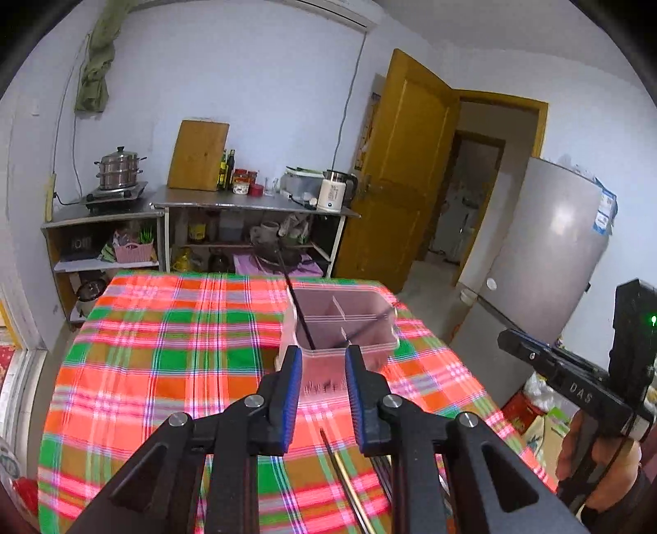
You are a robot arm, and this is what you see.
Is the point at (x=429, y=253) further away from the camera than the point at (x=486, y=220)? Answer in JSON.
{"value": true}
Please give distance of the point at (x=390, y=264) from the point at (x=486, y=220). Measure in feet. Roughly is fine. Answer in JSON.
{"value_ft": 5}
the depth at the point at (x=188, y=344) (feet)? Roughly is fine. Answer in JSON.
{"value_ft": 1}
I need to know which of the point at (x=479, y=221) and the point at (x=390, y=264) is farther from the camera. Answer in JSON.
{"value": "point at (x=479, y=221)"}
